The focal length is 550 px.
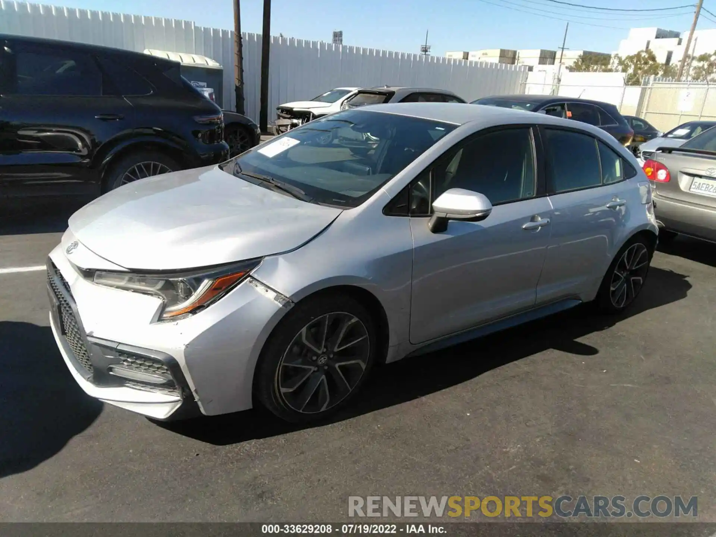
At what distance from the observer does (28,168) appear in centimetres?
539

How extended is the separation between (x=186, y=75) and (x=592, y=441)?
1384cm

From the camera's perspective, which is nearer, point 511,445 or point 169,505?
point 169,505

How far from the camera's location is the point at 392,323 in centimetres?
303

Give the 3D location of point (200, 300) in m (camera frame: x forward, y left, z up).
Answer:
(2.43, 0.69, -0.14)

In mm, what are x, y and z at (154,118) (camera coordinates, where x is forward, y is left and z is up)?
(5879, 2165, 1594)

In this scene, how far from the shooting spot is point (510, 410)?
326 cm

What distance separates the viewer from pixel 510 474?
2717 mm

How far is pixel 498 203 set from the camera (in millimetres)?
3496

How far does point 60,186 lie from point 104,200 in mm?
2784

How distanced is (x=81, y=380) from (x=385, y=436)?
1525 millimetres

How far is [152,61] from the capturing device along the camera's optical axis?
6.14 meters

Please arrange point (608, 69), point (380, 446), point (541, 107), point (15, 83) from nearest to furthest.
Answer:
point (380, 446) < point (15, 83) < point (541, 107) < point (608, 69)

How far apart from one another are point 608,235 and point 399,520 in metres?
2.83

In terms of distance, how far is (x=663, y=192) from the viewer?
247 inches

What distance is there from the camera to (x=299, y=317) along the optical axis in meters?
2.62

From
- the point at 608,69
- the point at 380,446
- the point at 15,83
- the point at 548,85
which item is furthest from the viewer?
the point at 608,69

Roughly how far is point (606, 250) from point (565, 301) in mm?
525

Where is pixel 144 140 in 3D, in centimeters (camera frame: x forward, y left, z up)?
(586, 226, 136)

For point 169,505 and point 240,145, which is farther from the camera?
point 240,145

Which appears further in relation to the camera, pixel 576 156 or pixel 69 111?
pixel 69 111

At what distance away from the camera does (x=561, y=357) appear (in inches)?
156

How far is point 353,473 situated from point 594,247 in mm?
2587
